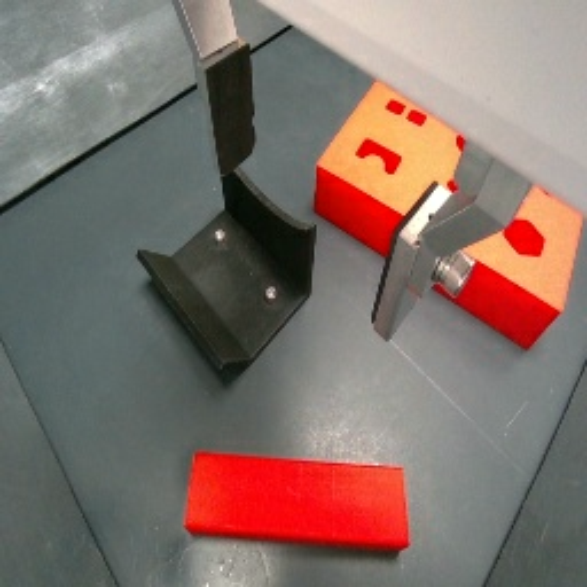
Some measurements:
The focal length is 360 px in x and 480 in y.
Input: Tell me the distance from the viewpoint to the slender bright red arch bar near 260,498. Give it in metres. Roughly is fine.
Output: 0.24 m
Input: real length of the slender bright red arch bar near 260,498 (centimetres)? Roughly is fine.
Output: 15 cm
